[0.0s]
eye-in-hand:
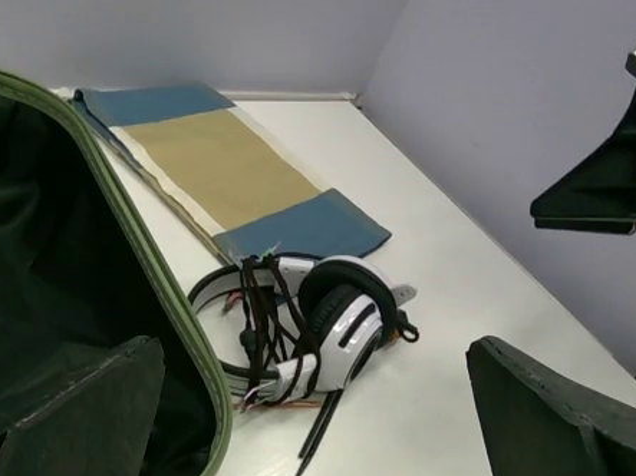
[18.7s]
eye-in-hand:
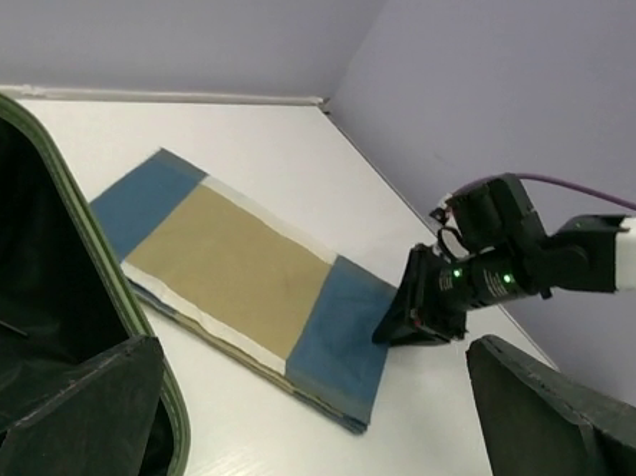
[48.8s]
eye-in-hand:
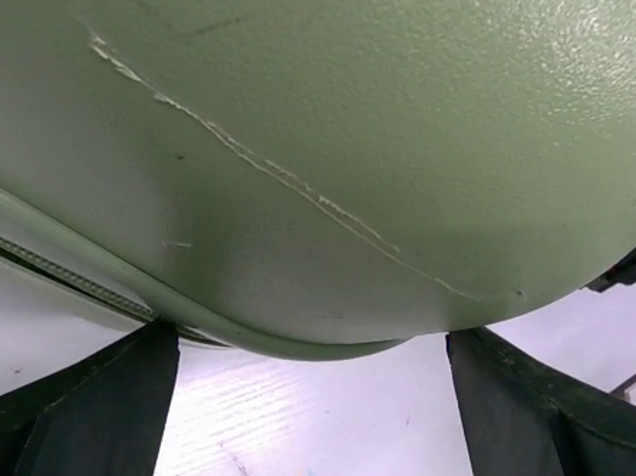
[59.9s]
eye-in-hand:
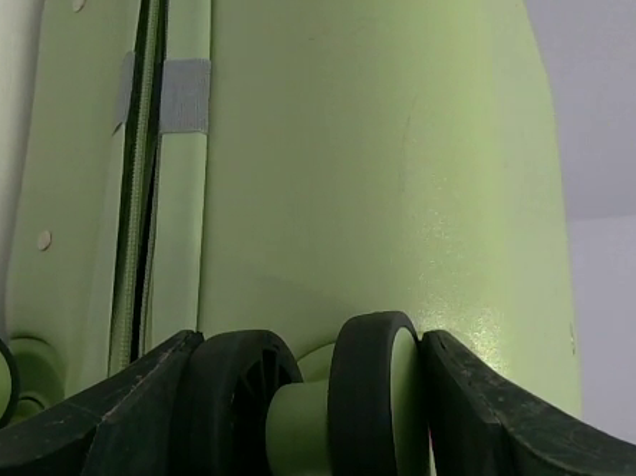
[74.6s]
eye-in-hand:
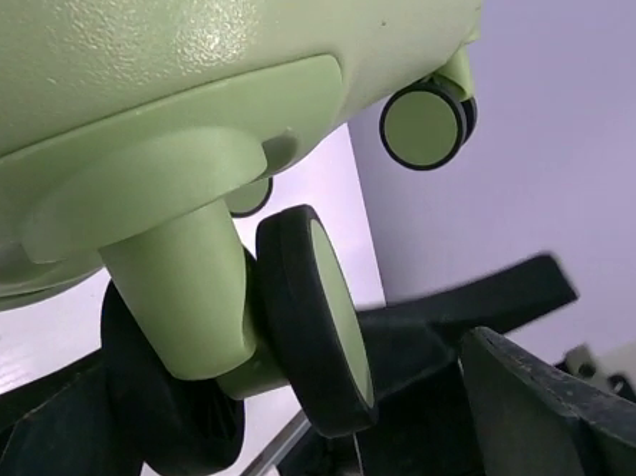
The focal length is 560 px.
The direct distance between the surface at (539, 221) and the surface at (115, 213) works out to 71.7 centimeters.
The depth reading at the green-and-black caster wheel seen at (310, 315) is 10.6 centimeters.
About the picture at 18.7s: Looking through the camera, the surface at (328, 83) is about 108.7 centimeters away.
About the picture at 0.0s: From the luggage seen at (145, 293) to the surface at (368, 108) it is 77.4 centimeters.
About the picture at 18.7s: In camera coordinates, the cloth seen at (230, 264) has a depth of 64.9 centimeters.
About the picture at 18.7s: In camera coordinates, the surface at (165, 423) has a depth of 37.7 centimeters.
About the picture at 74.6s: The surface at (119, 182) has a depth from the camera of 7.7 centimeters.
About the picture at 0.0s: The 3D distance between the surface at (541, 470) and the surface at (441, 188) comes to 94.2 centimeters.
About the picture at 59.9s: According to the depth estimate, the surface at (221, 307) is 18.2 centimeters from the camera.
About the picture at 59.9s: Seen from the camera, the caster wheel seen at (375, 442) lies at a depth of 10.3 centimeters.
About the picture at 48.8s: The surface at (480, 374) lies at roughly 12.6 centimeters from the camera.
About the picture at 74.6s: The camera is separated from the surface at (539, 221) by 72.2 centimeters.
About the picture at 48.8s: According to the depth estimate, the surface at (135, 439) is 12.2 centimeters from the camera.
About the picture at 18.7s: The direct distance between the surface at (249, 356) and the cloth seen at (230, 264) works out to 12.5 centimeters.
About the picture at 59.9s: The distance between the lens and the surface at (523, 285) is 21.0 centimeters.
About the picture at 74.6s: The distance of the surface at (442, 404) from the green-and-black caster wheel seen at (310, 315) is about 12.4 centimeters.
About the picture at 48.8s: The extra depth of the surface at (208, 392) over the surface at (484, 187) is 17.8 centimeters.
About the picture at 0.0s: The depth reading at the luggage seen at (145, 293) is 41.9 centimeters.
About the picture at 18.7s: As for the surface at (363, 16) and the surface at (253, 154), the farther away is the surface at (363, 16).
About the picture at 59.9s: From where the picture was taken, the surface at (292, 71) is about 20.0 centimeters away.
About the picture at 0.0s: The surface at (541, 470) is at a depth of 9.2 centimeters.
